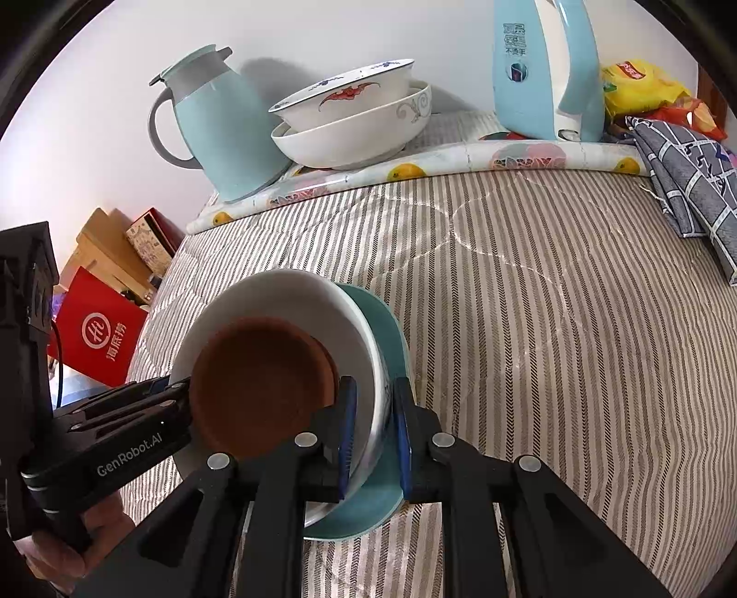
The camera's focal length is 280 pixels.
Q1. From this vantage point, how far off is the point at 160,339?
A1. 271 mm.

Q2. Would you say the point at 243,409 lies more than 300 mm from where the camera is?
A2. Nope.

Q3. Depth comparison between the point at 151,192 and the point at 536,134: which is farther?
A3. The point at 151,192.

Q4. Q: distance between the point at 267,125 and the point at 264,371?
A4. 355 mm.

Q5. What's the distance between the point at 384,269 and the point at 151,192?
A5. 678 mm.

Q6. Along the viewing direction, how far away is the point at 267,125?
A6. 308 mm.

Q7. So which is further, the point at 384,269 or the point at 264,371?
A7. The point at 384,269.

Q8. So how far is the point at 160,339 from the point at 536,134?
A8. 496 mm.

